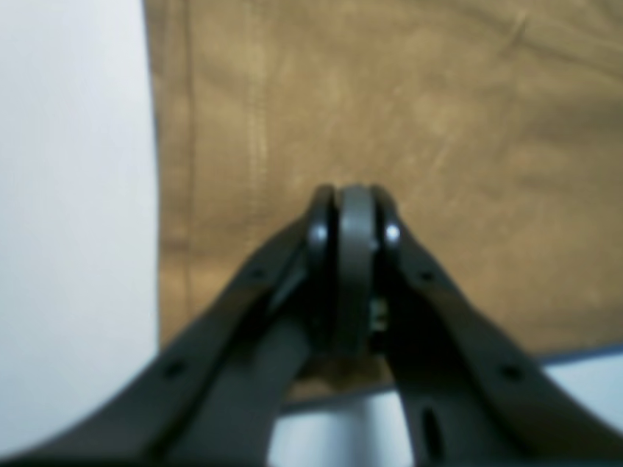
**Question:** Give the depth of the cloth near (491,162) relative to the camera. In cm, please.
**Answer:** Close to 15.0 centimetres.

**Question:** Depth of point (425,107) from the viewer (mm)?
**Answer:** Looks like 144 millimetres.

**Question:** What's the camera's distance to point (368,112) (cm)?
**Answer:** Around 14.1 centimetres.

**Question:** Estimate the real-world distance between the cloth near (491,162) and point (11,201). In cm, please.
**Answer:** Roughly 15.4 centimetres in a straight line.

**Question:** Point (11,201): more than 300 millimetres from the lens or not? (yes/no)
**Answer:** no

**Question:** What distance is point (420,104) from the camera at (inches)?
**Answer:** Depth: 5.7 inches.

